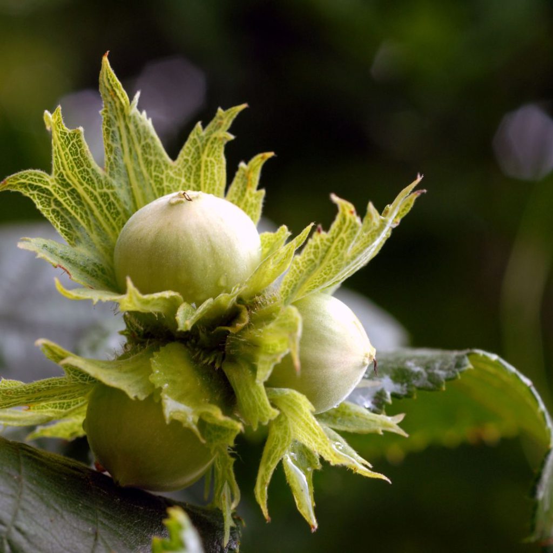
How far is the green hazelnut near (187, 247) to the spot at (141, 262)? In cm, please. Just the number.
0.5
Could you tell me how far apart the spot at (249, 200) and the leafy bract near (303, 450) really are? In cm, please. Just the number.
3.1
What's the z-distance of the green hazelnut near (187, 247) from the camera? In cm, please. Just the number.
11.6
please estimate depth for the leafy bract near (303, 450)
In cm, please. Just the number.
12.0
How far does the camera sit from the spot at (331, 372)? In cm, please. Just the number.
11.4
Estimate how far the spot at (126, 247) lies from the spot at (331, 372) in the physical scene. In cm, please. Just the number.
2.6
